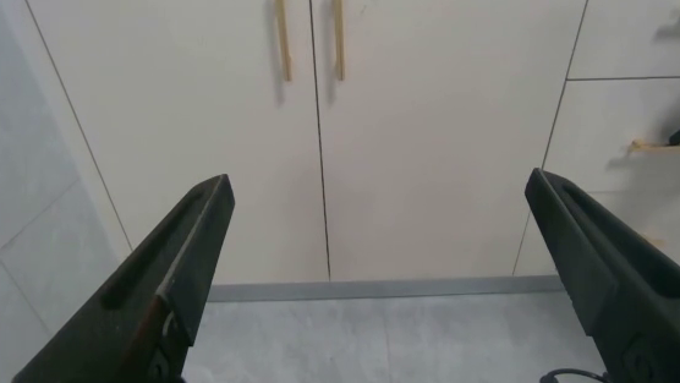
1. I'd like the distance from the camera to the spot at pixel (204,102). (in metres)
about 0.639 metres
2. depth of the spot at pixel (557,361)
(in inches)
about 31.3 inches
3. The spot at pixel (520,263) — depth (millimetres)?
about 818 millimetres
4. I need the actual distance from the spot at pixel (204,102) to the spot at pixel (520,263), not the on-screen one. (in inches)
about 26.7 inches
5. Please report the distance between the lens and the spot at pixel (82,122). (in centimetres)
about 66.4 centimetres
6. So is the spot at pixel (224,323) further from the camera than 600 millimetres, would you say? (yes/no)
yes
